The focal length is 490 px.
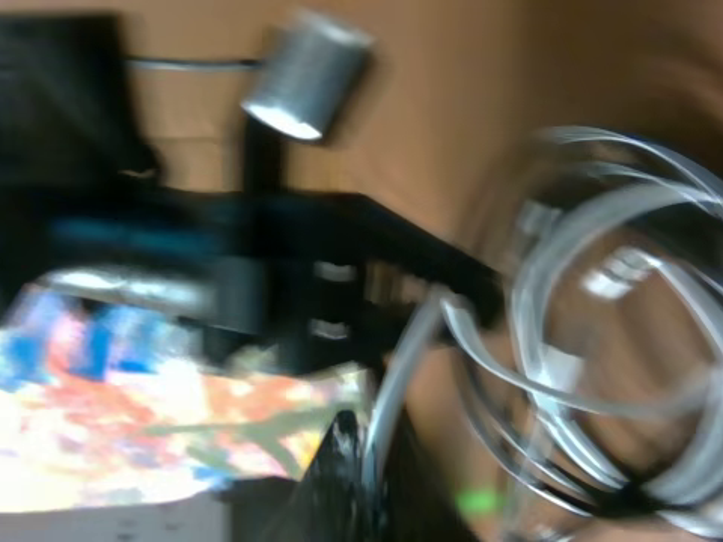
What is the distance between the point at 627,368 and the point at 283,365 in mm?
123

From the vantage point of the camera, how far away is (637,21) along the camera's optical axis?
0.157 m

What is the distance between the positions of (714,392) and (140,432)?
1.129 metres

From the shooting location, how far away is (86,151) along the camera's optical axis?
0.181 metres

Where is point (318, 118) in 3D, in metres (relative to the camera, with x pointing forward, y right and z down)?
(0.174, -0.015, -0.055)

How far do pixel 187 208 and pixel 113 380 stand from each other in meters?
0.926

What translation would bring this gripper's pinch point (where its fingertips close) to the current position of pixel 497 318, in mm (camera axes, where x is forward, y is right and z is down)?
(81, 50, -17)

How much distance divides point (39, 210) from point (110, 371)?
88.3cm

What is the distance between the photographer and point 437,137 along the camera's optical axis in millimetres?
335

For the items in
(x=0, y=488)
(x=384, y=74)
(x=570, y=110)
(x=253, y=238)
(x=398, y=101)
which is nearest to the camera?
(x=253, y=238)

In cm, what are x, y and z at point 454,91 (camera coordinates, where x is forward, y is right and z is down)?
(30.0, 5.7, -11.1)

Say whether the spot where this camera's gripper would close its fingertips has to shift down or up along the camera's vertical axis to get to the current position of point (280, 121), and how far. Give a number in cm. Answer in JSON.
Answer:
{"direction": "up", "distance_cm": 8.7}

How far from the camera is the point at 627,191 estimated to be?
0.540ft

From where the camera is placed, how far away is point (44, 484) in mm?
1068

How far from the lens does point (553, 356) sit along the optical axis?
206mm

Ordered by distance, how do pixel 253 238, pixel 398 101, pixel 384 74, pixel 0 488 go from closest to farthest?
1. pixel 253 238
2. pixel 398 101
3. pixel 384 74
4. pixel 0 488

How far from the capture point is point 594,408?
0.627ft

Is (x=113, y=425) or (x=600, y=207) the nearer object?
(x=600, y=207)

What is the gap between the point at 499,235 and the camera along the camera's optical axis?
0.256 m

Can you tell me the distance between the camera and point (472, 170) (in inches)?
11.22

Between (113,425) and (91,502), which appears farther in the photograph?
(91,502)

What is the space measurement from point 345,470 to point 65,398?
1.099 metres

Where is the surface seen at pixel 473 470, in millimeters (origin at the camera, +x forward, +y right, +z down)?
(315, 72, 128)

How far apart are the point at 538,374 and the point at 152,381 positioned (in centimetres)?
94.6

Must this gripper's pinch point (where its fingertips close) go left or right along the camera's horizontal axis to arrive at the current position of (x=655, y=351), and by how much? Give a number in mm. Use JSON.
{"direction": "right", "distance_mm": 100}

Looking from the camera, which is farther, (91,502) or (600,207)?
(91,502)

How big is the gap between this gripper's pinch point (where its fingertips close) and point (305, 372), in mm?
79
